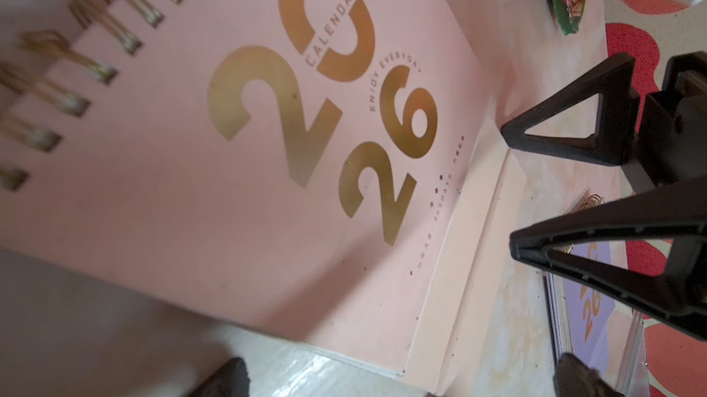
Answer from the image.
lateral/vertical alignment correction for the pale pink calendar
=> Move 42 millimeters left and 52 millimeters up to align with the pale pink calendar.
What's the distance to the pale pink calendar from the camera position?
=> The camera is 87 millimeters from the pale pink calendar.
